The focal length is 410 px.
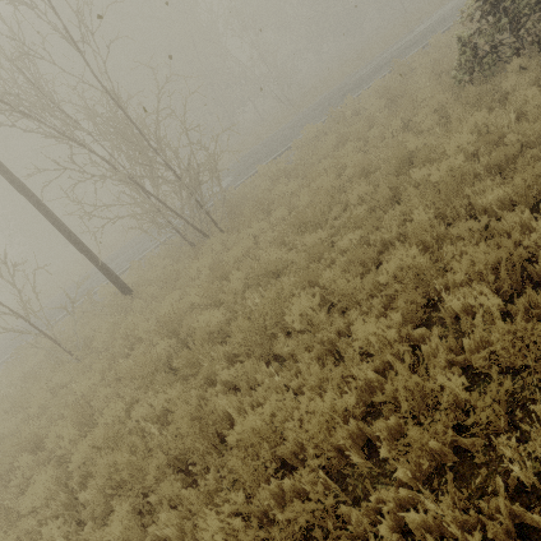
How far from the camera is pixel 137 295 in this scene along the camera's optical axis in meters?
13.1

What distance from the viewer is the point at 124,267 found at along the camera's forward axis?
19.2 metres

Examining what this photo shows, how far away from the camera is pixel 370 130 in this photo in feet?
39.5

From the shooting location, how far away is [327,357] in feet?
17.7

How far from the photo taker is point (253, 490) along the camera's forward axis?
4.14 m

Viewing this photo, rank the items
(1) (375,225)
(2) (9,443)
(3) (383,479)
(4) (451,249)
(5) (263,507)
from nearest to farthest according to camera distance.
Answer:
(3) (383,479)
(5) (263,507)
(4) (451,249)
(1) (375,225)
(2) (9,443)

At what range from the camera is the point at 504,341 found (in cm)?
354

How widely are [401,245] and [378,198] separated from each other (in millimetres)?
1968

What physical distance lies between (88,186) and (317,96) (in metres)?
21.8

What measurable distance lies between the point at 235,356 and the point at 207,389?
892mm

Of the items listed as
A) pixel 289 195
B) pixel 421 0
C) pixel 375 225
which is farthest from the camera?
pixel 421 0

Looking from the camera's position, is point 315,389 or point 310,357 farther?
point 310,357

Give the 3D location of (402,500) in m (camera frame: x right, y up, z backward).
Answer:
(1.11, -1.93, -3.23)

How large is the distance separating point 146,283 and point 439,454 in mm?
11260

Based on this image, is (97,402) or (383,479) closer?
(383,479)

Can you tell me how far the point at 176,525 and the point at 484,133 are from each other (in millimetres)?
7874

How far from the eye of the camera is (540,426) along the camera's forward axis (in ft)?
10.1

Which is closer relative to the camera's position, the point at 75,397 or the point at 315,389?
the point at 315,389

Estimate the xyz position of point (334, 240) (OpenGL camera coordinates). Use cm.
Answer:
(130, 58, -799)

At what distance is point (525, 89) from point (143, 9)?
3182 cm
